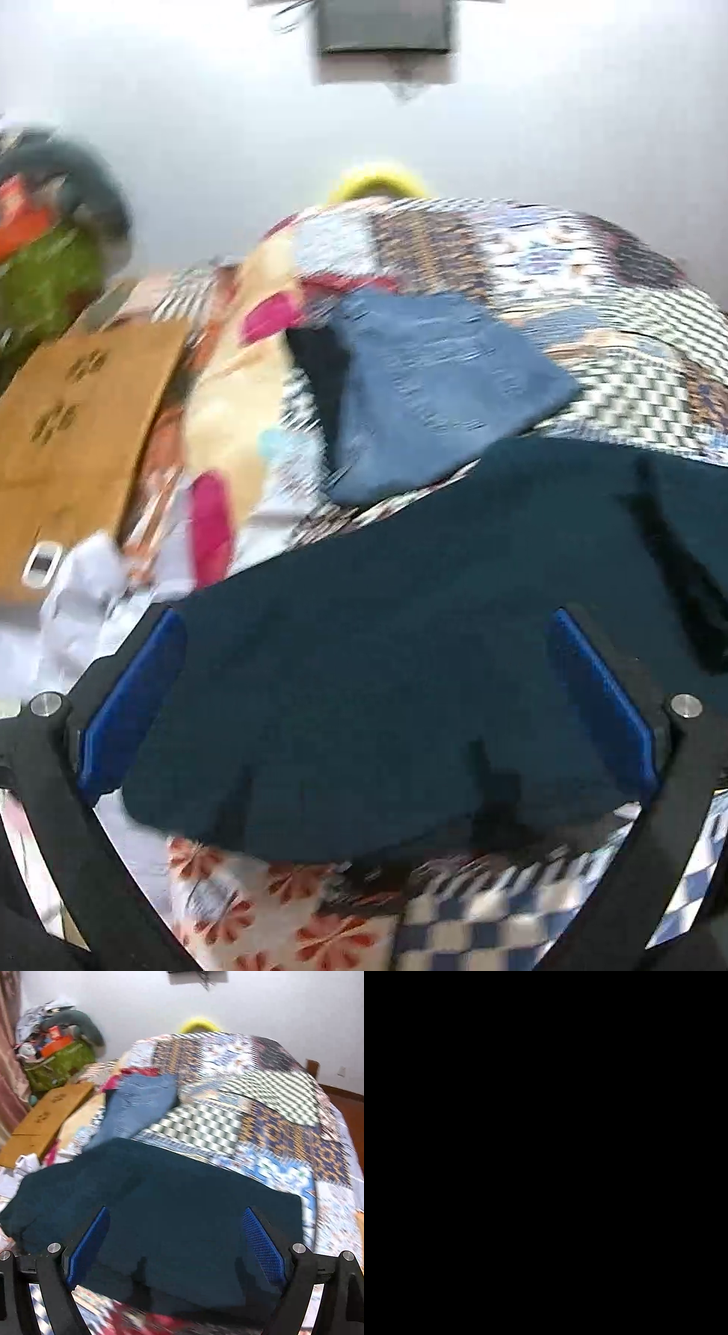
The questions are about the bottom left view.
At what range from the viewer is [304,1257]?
0.061m

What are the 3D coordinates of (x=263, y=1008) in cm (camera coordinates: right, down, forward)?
(58.6, -103.6, 100.0)

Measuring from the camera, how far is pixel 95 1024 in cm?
131.3

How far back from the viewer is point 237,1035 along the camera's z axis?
641mm

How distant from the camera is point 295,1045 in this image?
3.731 ft

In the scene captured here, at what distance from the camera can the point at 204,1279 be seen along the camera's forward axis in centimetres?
16.1

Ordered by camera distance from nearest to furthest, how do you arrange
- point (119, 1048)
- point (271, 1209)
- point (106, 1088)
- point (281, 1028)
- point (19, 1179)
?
point (271, 1209) → point (19, 1179) → point (106, 1088) → point (281, 1028) → point (119, 1048)

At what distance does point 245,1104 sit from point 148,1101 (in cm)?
25.9

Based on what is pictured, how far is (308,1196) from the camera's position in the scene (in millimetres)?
280

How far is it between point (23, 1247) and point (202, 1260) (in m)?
0.259

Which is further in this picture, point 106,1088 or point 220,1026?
point 220,1026

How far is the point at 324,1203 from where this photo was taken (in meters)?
0.259

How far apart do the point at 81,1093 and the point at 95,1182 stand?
0.633 m

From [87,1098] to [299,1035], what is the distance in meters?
1.497

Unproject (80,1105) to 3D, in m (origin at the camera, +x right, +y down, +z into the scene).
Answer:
(-0.425, -0.200, 0.711)

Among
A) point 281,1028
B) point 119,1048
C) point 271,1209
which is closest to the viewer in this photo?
point 271,1209

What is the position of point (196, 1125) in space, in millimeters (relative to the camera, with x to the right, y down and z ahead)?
(29, -54, 374)

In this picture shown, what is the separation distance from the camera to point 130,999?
111.9cm

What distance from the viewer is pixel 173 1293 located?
150 millimetres

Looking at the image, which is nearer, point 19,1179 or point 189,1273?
point 189,1273

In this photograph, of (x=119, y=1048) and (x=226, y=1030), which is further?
(x=119, y=1048)

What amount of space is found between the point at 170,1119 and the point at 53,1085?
5.163ft

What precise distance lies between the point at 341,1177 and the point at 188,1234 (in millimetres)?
338
